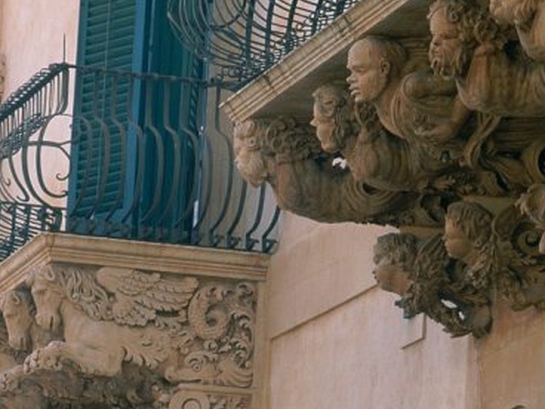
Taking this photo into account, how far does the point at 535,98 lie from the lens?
43.9 feet

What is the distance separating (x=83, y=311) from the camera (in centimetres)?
1888

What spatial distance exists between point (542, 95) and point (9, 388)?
21.9 ft

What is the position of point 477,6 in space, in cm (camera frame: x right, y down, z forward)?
(59, -57, 1345)

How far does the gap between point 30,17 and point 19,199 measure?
2.80 m

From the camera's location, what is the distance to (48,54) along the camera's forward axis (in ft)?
78.6

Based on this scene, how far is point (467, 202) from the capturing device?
1485 centimetres

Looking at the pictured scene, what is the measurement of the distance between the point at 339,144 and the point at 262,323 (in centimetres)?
413

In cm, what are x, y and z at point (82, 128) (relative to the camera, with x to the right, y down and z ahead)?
(-77, -31, 1906)

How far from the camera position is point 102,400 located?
64.9ft

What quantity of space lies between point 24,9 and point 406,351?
8.90 m

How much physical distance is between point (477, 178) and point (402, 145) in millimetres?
282

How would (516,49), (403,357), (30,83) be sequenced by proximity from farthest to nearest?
(30,83) > (403,357) > (516,49)

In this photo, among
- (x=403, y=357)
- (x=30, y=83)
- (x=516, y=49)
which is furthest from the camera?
(x=30, y=83)

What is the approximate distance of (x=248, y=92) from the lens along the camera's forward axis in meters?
15.7

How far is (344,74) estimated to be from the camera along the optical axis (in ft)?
48.7

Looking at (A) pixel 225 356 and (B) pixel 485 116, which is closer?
(B) pixel 485 116

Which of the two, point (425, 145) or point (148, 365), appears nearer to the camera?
point (425, 145)

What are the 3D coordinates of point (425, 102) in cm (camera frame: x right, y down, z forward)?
(45, -30, 1397)

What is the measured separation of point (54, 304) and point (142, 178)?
2.43ft

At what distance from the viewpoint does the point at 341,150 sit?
48.9ft

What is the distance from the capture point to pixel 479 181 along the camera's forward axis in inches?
574

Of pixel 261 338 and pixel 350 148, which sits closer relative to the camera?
pixel 350 148
